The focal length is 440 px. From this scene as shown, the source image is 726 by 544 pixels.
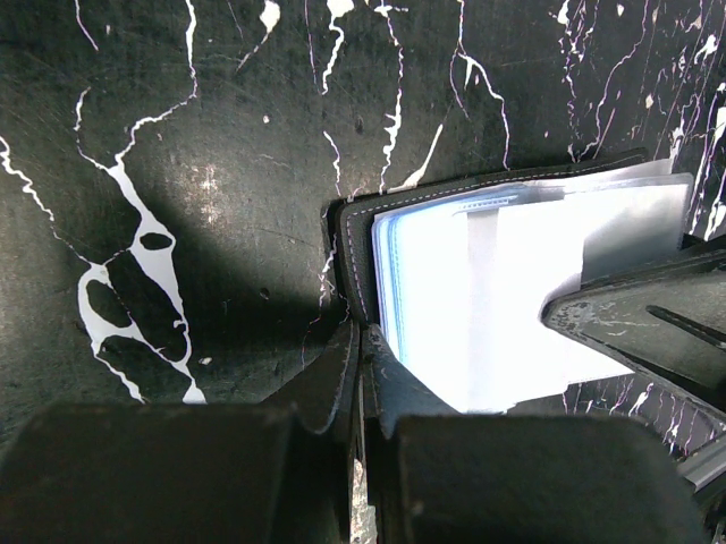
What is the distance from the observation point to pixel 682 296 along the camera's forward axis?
15.5 cm

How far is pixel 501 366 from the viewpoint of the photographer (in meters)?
0.174

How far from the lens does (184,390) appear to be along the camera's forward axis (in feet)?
0.417

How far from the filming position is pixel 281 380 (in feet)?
0.470

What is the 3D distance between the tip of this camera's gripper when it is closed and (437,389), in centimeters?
4.0

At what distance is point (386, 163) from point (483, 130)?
0.044 m

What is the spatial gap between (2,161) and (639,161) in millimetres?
232

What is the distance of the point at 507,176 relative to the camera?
0.168 meters

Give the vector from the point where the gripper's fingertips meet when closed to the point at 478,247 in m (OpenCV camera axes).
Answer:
(0.042, -0.029, 0.007)

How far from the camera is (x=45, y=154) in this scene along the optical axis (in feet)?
0.319

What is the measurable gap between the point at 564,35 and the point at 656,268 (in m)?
0.096

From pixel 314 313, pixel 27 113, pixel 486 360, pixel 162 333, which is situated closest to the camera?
pixel 27 113

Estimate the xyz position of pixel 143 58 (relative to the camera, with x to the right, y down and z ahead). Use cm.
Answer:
(-5.2, -5.1, 10.2)

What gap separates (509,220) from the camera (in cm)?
15.6

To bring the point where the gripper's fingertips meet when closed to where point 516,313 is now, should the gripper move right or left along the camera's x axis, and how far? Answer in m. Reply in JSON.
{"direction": "right", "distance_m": 0.060}

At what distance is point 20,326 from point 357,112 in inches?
4.11

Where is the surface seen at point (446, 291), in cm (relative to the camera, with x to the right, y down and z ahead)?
(2.9, 0.5, 15.5)

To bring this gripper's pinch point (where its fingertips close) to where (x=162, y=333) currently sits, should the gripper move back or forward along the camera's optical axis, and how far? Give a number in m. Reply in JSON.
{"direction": "back", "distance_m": 0.029}

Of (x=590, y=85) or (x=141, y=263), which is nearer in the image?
(x=141, y=263)

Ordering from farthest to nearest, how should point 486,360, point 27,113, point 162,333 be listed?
point 486,360 → point 162,333 → point 27,113

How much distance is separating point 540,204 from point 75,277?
0.474ft

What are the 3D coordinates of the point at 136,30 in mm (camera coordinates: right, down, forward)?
(-52, -56, 100)

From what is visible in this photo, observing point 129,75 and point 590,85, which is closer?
point 129,75

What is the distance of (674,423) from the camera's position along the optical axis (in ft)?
1.089

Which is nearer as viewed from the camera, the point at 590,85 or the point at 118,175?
the point at 118,175

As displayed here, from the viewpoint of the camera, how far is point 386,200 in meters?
0.144
